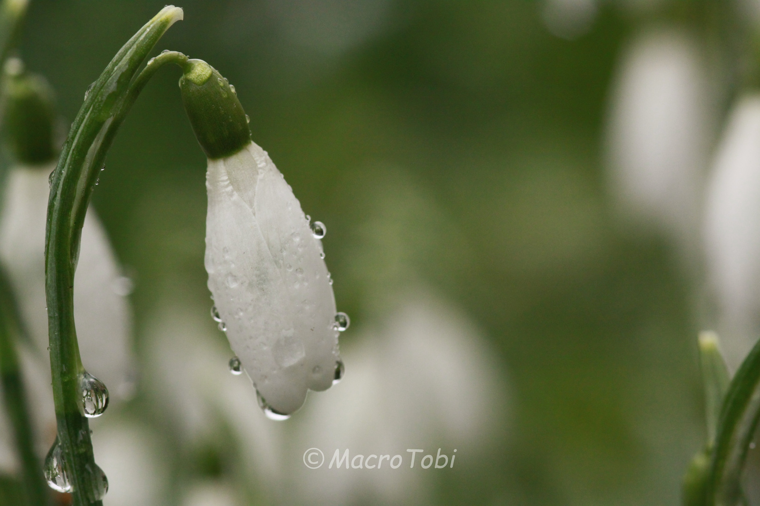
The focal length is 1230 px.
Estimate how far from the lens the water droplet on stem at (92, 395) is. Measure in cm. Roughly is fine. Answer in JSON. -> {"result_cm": 9}
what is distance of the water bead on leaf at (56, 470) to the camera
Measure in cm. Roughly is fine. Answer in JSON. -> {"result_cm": 9}
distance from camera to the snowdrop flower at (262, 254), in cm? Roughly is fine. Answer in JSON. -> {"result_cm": 9}
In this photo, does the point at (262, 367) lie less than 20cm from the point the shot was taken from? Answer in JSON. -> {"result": true}
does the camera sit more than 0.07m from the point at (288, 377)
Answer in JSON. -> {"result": true}
